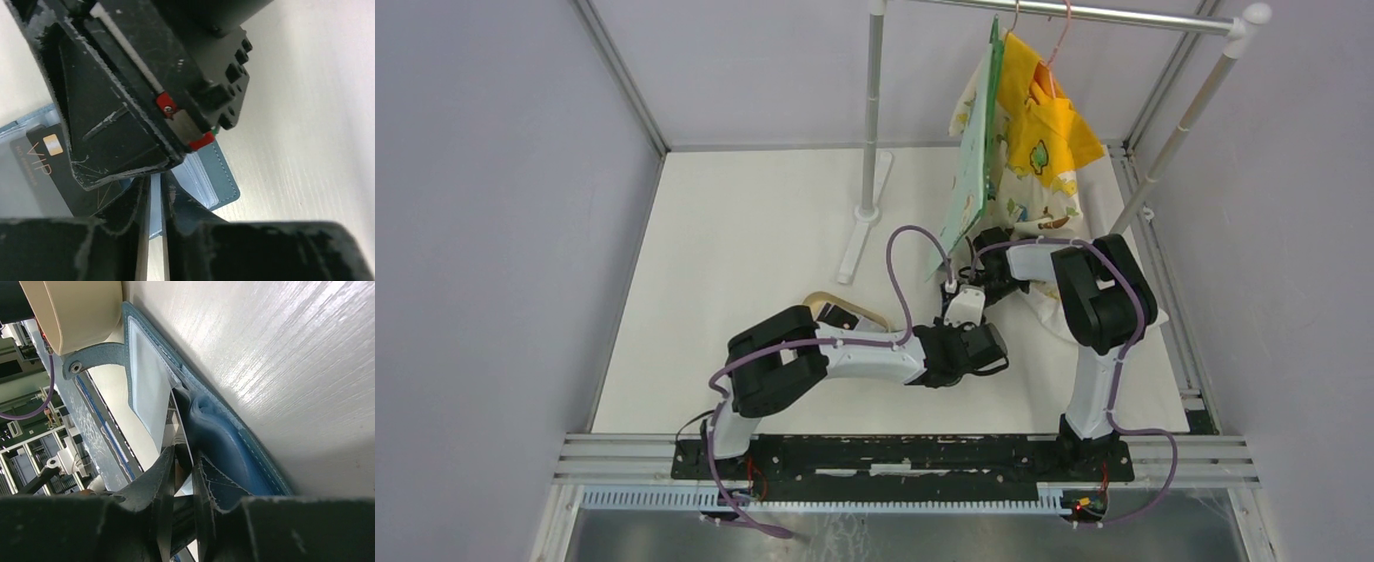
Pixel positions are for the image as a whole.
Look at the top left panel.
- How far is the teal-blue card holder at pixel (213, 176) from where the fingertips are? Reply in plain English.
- Straight-line range from the fingertips to the teal-blue card holder at pixel (213, 176): 0.035m.
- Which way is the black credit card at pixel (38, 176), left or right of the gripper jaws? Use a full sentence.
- Relative to my fingers, the black credit card at pixel (38, 176) is on my left.
